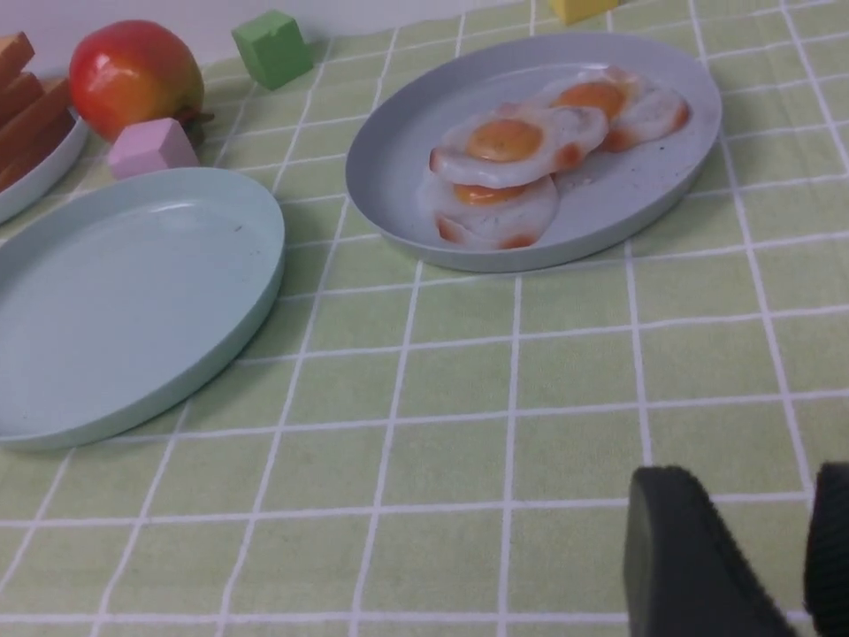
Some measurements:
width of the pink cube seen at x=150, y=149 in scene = 0.045 m
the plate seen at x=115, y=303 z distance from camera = 0.415 m
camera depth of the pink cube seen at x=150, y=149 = 0.452 m
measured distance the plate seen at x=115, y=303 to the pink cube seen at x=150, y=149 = 0.096 m
